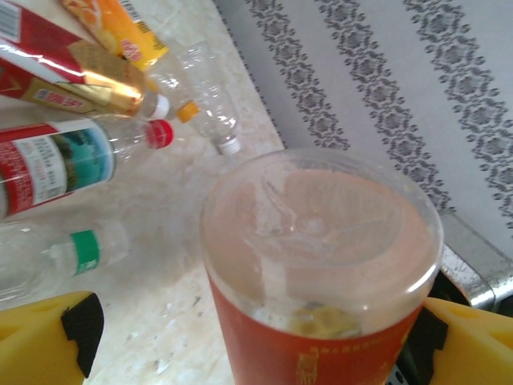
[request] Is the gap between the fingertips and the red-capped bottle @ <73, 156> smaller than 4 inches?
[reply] no
